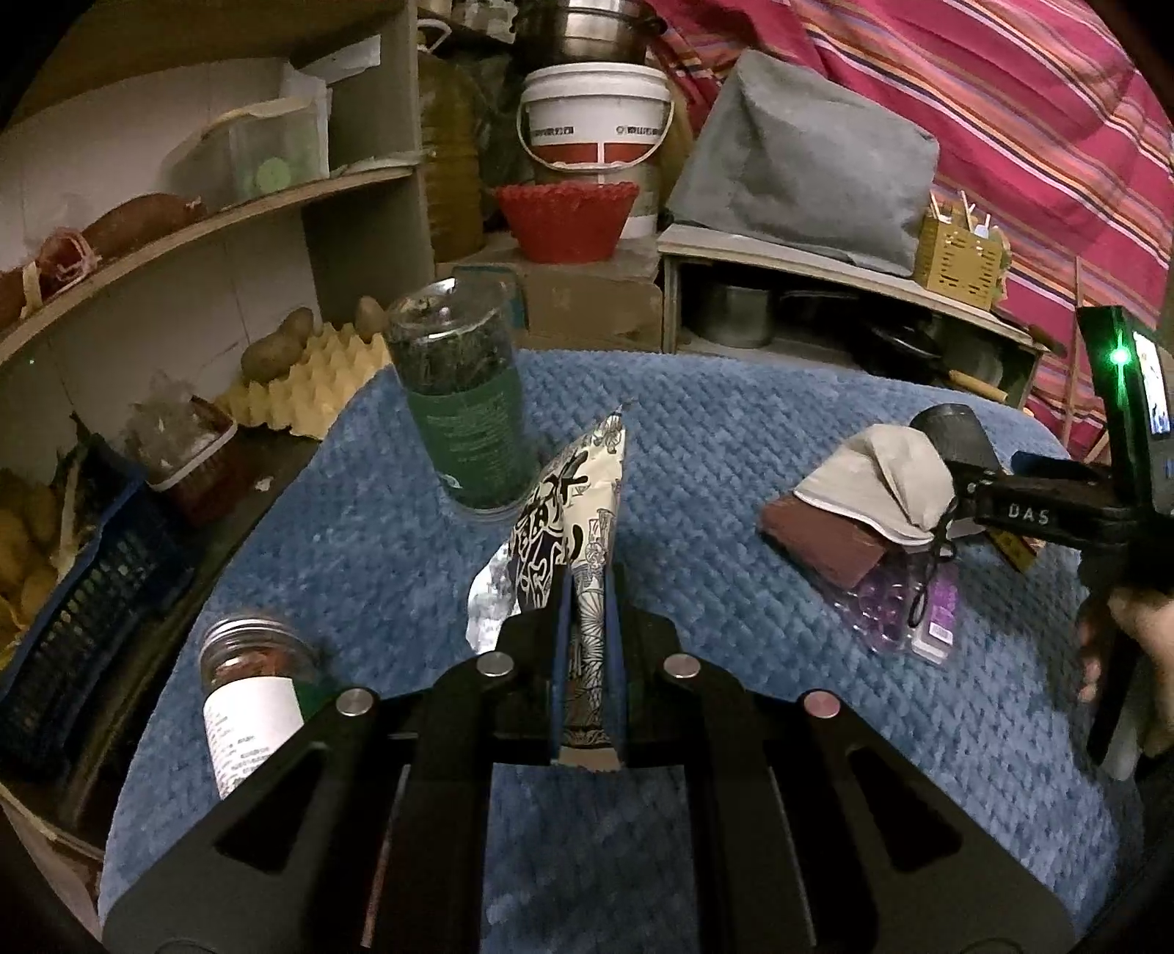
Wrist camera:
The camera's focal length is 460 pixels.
Operator: The tall green-labelled jar at pixel (462, 395) width (millimeters)?
Robot: Roughly 52 mm
Operator: How far is it from the maroon box at pixel (822, 544) over to the black-and-white patterned foil wrapper at pixel (569, 499) (millimeters)?
Robot: Roughly 143 mm
Operator: Quick one: depth of the small white-labelled jar at pixel (249, 689) (millimeters)?
Robot: Roughly 112 mm
Operator: Need depth of the blue cloth from the camera. Give it in millimeters.
Robot: Roughly 193 mm
Operator: Figure out whether the tall green-labelled jar at pixel (462, 395) or the black-and-white patterned foil wrapper is nearer the camera.
Robot: The black-and-white patterned foil wrapper
